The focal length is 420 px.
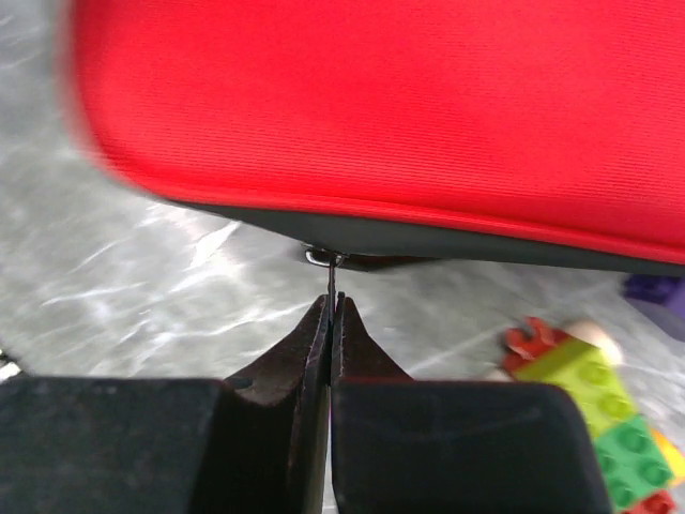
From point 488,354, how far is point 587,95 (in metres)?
0.141

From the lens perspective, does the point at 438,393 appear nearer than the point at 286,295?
Yes

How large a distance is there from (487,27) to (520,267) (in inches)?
5.15

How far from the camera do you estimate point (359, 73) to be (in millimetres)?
110

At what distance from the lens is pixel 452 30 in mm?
112

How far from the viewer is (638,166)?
109 mm

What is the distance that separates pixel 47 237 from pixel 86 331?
0.168 ft

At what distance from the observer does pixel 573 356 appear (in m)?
0.174

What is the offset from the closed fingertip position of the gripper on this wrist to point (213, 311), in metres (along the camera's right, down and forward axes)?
(-0.064, 0.010, 0.063)

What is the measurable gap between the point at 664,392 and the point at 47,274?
1.060ft

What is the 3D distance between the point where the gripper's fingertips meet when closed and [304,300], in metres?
0.066

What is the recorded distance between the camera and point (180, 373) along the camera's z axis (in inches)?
8.40

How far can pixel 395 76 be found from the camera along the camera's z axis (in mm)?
110

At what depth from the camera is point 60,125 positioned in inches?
8.13

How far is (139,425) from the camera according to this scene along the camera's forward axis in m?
0.031

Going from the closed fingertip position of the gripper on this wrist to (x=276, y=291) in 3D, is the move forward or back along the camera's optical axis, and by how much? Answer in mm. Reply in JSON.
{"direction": "forward", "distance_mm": 63}

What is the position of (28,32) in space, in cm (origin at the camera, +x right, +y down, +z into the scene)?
(-15.8, -10.9, 20.4)

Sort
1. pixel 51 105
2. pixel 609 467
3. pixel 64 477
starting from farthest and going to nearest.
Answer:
1. pixel 51 105
2. pixel 609 467
3. pixel 64 477

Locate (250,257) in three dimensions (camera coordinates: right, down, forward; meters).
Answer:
(-0.050, 0.001, 0.211)

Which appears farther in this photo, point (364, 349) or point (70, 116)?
point (70, 116)

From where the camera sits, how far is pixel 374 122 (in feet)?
0.352

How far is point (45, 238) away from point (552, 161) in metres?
0.230

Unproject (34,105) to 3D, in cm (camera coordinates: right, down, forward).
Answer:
(-15.6, -7.4, 20.6)

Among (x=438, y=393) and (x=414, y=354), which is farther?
(x=414, y=354)

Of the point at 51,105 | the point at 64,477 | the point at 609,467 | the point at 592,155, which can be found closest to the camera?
the point at 64,477

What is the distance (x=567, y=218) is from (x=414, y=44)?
0.061 meters

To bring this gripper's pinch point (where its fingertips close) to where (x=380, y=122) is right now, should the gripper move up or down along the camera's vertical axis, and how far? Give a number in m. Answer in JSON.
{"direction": "up", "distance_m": 0.052}
